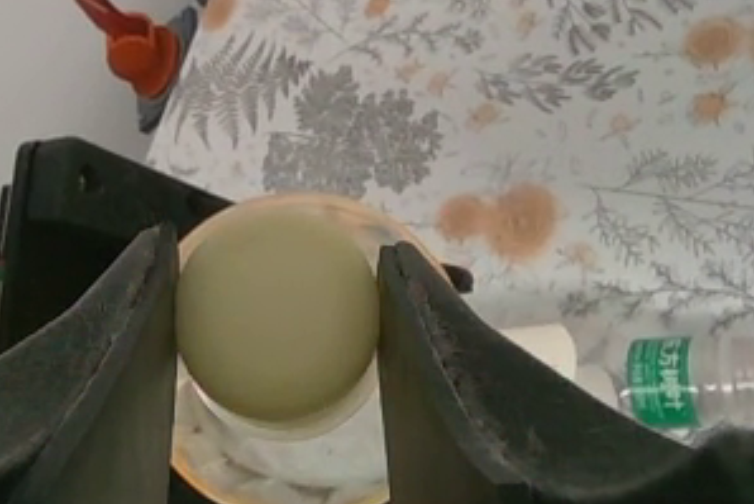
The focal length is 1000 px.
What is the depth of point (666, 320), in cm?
49.6
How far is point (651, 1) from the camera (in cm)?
56.8
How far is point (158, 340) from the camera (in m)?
0.118
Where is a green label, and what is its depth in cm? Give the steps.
Pixel: (656, 363)
Opposite edges: (629, 387), (690, 381)
Span in the image = √((690 − 629)² + (387 − 381)²) = 61 px
Real span ≈ 2.6 cm
Depth = focal length × real span ÷ span in the image = 1000 × 2.6 ÷ 61 = 42.6 cm
